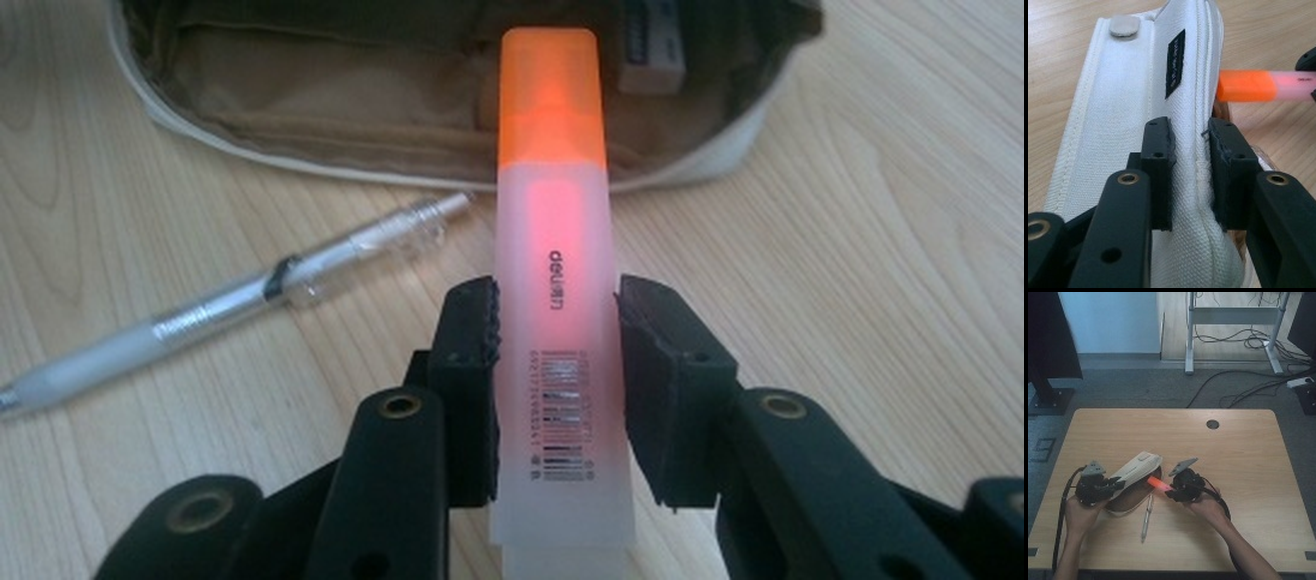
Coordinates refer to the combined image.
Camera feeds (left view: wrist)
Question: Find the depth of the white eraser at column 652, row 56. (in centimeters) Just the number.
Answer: 15.4

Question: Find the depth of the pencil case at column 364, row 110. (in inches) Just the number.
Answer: 6.7

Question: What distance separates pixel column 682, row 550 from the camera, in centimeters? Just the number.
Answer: 12.5

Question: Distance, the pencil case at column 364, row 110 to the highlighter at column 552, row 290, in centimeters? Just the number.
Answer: 11.7

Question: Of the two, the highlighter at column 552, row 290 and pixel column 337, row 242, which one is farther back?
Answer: pixel column 337, row 242

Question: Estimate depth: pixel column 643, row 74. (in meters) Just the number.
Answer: 0.155

